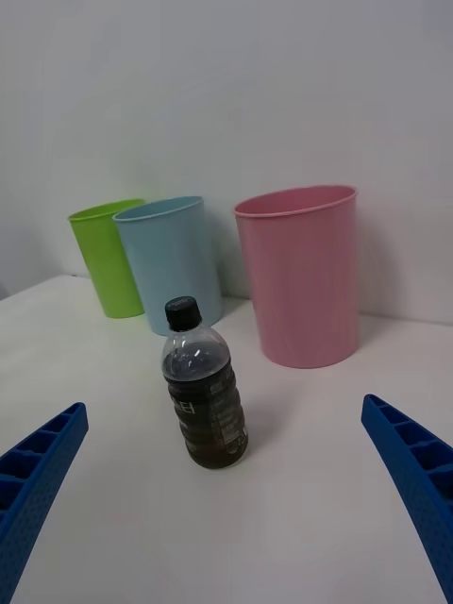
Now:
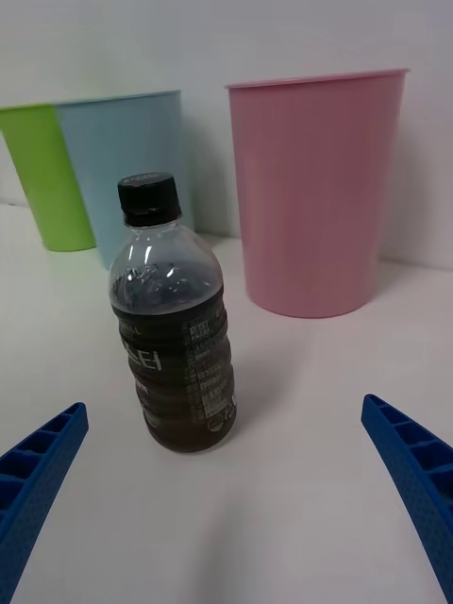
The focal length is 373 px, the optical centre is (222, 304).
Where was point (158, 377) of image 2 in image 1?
[192, 418]
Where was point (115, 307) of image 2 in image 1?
[165, 376]
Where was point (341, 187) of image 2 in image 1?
[316, 276]
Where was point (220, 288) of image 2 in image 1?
[228, 360]
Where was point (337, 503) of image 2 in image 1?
[311, 498]
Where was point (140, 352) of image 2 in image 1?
[181, 403]
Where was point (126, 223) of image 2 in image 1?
[170, 328]
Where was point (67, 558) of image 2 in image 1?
[142, 532]
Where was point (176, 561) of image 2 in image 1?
[208, 533]
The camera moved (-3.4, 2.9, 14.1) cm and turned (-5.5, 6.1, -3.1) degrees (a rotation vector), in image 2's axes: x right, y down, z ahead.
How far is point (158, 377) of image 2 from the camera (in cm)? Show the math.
Same point in image 1: (192, 418)
Lens distortion: small
Without the rotation = (192, 418) rotated by (5.5, -6.1, 3.1) degrees = (148, 378)
Shift in x = 148 - 158 = -10 px
Pixels from centre = 148 - 222 = -74 px
Depth = (focal length · move right - pixels from centre · move ahead) / shift = (373 · (-3.4) - (-74) · 14.1) / (-10) = (-1268.2 - (-1043.4)) / (-10) = -224.8 / (-10) = 22.5 cm
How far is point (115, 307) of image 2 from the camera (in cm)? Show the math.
Same point in image 1: (165, 376)
Lens distortion: small
Without the rotation = (165, 376) rotated by (5.5, -6.1, 3.1) degrees = (122, 336)
Shift in y = 336 - 307 = 29 px
Pixels from centre = 336 - 304 = 32 px
Depth = (focal length · move down - pixels from centre · move ahead) / shift = (373 · 2.9 - 32 · 14.1) / 29 = (1081.7 - 451.2) / 29 = 630.5 / 29 = 21.7 cm
